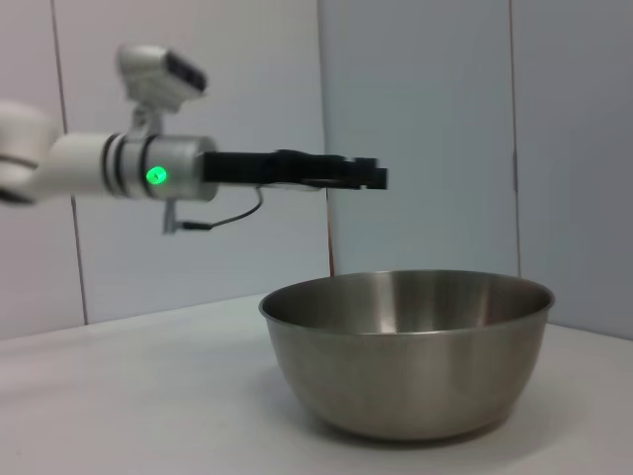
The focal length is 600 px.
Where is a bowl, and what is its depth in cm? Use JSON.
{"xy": [403, 355], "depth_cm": 36.7}
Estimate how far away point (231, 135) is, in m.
0.92
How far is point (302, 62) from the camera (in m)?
0.97
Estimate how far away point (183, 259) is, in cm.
89.1
